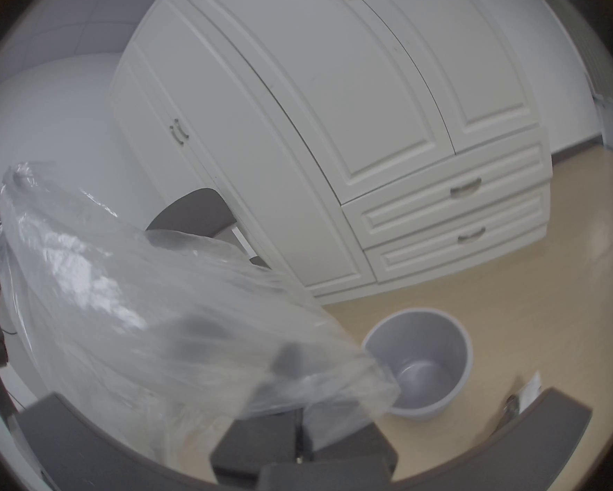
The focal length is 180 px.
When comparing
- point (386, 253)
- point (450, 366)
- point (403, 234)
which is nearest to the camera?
point (450, 366)

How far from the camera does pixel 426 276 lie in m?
0.66

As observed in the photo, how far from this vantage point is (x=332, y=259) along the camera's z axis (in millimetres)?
730

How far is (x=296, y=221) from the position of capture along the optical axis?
0.68m

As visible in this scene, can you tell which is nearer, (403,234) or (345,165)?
(345,165)

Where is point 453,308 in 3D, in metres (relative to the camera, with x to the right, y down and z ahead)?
(0.514, 0.211, 0.505)

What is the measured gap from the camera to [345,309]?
81.5cm

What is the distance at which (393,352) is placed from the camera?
0.40 metres

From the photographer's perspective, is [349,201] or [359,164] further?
[349,201]

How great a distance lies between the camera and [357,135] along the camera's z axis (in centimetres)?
47.0

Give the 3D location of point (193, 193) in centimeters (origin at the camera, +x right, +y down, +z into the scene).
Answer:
(-44.4, -20.6, 62.1)

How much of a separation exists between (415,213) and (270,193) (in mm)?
502

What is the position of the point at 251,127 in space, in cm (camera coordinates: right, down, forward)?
(-18.0, -39.4, 52.5)

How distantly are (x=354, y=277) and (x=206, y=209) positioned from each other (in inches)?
26.15

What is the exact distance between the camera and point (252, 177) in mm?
625

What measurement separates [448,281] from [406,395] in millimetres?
453

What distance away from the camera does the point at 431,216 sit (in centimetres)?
51.4

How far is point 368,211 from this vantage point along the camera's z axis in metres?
0.57

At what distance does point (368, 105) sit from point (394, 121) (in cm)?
8.5

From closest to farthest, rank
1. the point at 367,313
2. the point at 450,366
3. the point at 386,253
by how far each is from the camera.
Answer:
the point at 450,366 → the point at 386,253 → the point at 367,313

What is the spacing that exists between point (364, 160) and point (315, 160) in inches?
5.88

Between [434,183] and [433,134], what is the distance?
141mm
